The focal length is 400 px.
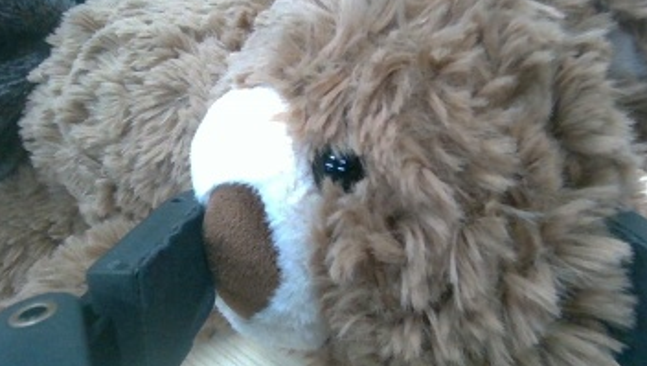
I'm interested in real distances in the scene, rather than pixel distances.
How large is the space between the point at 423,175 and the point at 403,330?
28 mm

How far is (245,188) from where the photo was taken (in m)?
0.079

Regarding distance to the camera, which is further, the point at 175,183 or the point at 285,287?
the point at 175,183

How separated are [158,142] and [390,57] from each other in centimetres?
7.7

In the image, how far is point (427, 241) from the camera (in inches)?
2.69

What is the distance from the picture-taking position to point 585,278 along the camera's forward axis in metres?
0.067

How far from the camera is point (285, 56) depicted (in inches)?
3.11

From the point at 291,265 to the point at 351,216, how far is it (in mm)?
16

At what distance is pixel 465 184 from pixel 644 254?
33mm

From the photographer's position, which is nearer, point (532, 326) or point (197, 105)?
point (532, 326)

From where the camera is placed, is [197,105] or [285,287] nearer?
[285,287]

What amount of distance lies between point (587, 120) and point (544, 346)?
0.134ft

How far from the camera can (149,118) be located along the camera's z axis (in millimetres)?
121

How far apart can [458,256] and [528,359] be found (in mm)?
22

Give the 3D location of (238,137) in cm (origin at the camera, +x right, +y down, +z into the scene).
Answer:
(-1.7, -0.9, 8.0)

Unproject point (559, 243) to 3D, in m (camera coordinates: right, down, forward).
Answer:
(0.042, 0.011, 0.068)

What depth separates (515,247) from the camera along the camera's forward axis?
0.067 metres

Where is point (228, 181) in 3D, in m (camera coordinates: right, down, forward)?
(-0.019, 0.000, 0.081)

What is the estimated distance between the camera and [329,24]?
7.6 centimetres

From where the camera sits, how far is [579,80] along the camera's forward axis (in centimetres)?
6.8

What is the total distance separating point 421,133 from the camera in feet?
0.224
